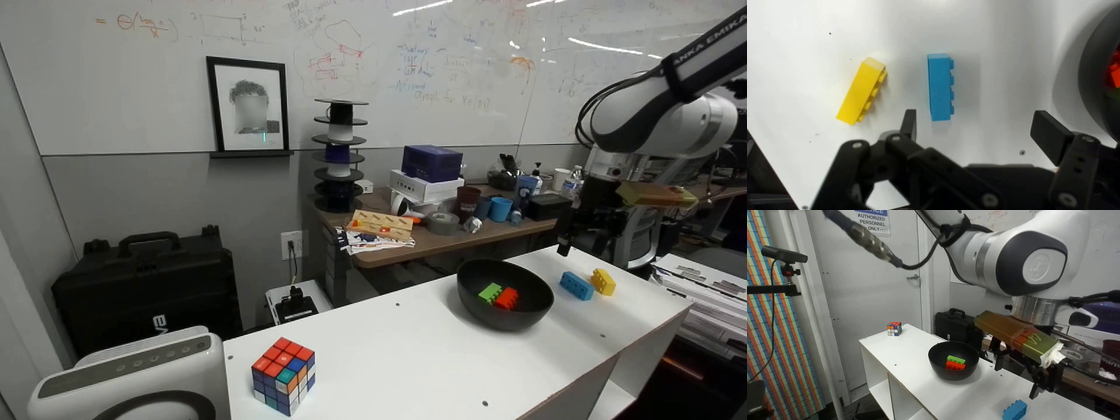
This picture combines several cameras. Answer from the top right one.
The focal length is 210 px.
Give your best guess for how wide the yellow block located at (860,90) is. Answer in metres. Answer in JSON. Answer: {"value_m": 0.025}
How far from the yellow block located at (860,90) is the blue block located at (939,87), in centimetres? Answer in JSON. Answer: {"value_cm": 7.5}
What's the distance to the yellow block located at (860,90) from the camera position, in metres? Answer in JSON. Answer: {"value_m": 0.203}
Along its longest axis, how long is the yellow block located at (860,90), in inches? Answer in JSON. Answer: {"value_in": 2.7}
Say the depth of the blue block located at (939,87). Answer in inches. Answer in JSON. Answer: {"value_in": 8.1}
